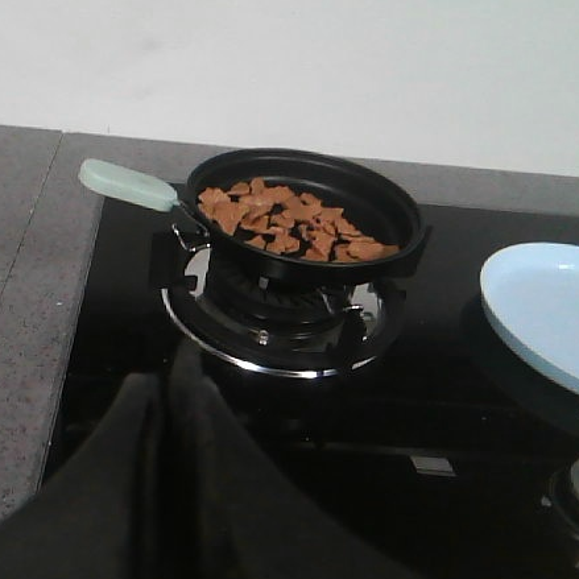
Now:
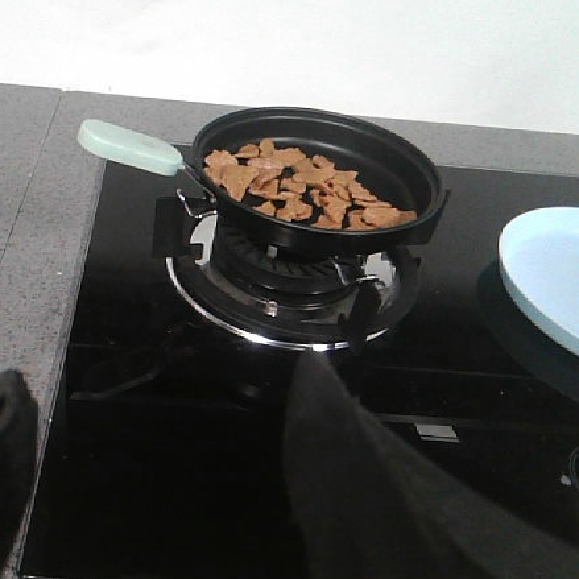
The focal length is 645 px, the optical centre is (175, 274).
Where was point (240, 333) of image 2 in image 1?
[233, 360]
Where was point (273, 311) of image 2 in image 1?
[264, 340]
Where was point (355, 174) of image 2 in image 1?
[341, 211]
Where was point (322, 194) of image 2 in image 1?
[310, 229]
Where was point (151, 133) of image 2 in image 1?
[147, 172]
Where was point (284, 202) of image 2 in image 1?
[273, 236]
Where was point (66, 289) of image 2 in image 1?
[65, 318]
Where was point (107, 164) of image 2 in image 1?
[105, 200]
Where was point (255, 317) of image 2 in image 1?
[247, 345]
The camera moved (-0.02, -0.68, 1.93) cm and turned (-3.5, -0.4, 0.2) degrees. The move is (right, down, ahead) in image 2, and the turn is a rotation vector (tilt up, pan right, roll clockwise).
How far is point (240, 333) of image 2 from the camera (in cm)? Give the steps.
Same point in image 1: (233, 360)
Lens distortion: small
Without the rotation = (233, 360) rotated by (3.5, 0.4, -0.2) degrees = (237, 320)
Shift in y = 320 - 333 = -13 px
Pixels from centre = 320 - 274 = 46 px
Depth = (focal length * move down - pixels from centre * move ahead) / shift = (645 * (-0.68) - 46 * 1.93) / (-13) = (-438.6 - 88.78) / (-13) = -527.38 / (-13) = 40.6 cm
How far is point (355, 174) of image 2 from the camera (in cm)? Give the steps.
Same point in image 1: (341, 211)
Lens distortion: small
Without the rotation = (341, 211) rotated by (3.5, 0.4, -0.2) degrees = (347, 170)
Shift in x = 347 - 355 = -8 px, too small to triangulate
Estimated depth: about 45.5 cm
